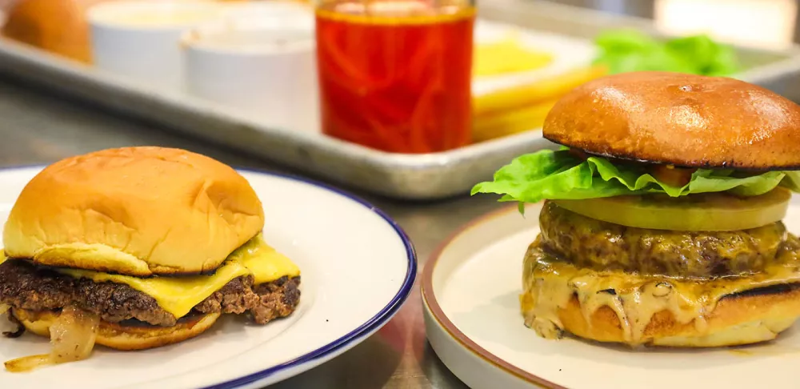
(1) So is the green lettuce leaf located at column 663, row 53 further from the camera than 400 mm, would you say?
[a] Yes [b] No
Solution: [a]
(2) Where along the depth axis is the small condiment cup located at column 257, row 66, counting from the camera?
[a] 737 mm [b] 501 mm
Solution: [a]
(3) Work out how far point column 110, row 310 is from the small condiment cup located at column 257, row 66.
[a] 1202 mm [b] 2565 mm [c] 264 mm [d] 564 mm
Solution: [c]
(4) So how far away from us is the bottom bun located at column 125, row 332 in this picture?
[a] 507 mm [b] 248 mm [c] 121 mm [d] 1037 mm
Solution: [a]
